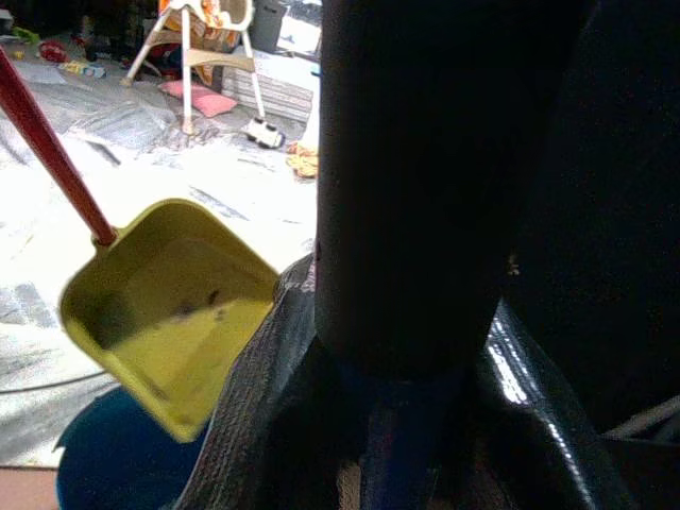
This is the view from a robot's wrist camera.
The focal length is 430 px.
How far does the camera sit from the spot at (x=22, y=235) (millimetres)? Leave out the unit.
1221

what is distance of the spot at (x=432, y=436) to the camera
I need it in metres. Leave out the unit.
0.064

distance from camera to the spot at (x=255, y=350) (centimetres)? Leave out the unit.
6.2

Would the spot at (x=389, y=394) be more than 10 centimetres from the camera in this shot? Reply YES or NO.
NO.

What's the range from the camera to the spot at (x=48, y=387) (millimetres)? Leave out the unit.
895

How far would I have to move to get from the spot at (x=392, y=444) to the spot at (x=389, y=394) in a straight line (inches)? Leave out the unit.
0.4

